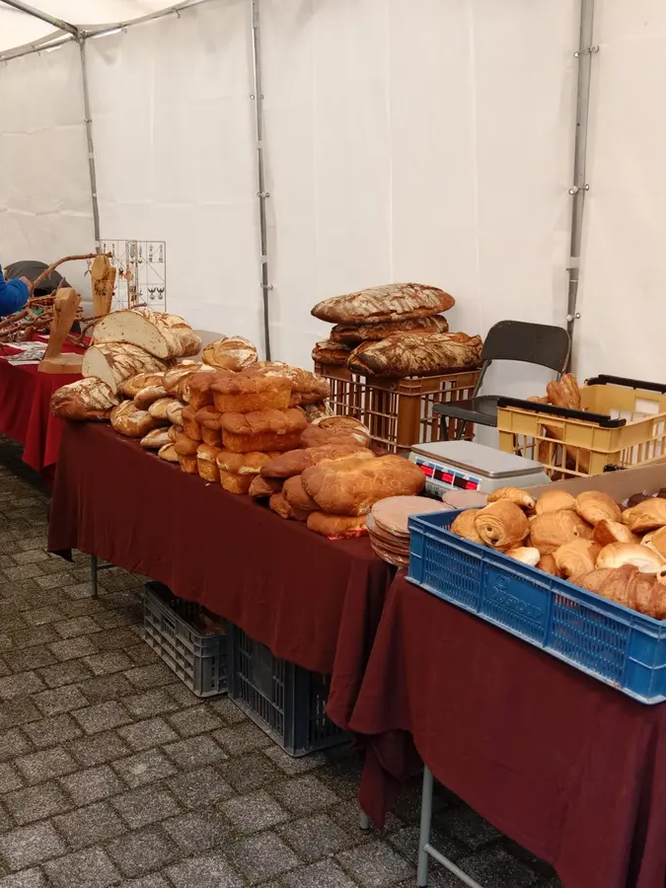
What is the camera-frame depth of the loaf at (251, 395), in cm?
262.1
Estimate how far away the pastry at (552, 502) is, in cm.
196.1
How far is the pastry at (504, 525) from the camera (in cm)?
184.0
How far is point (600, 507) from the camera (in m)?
1.87
